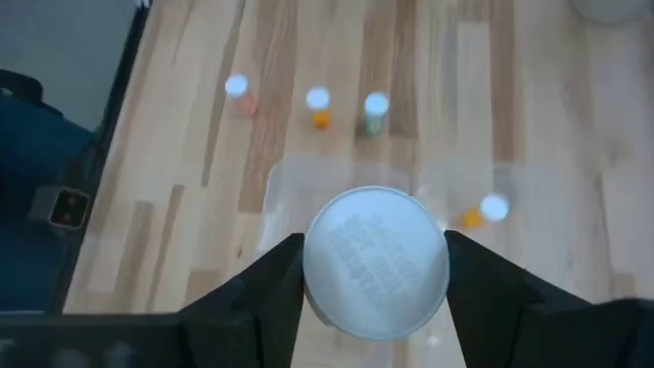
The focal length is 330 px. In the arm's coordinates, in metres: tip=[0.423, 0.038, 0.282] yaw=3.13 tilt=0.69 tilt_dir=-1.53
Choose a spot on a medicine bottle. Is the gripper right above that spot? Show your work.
Medicine bottle: pixel (377, 260)
Where the gripper would land: (360, 242)
Error right in the picture ≈ 0.004 m
Error up in the picture ≈ -0.007 m
Picture right, in the arm's axes = (cos(yaw), sin(yaw)) = (cos(3.13), sin(3.13)) = (-1.000, 0.012)
Picture up, in the arm's axes = (-sin(yaw), cos(yaw)) = (-0.012, -1.000)
Move = error right × picture right + error up × picture up = 0.004 × (-1.000, 0.012) + (-0.007) × (-0.012, -1.000) = (-0.004, 0.007) m
New position = tip + move = (0.423, 0.038) + (-0.004, 0.007) = (0.419, 0.045) m
Length of the move = √((-0.004)² + 0.007²) = 0.008 m
Lined up (within 0.02 m)? 0.008 < 0.02, so yes
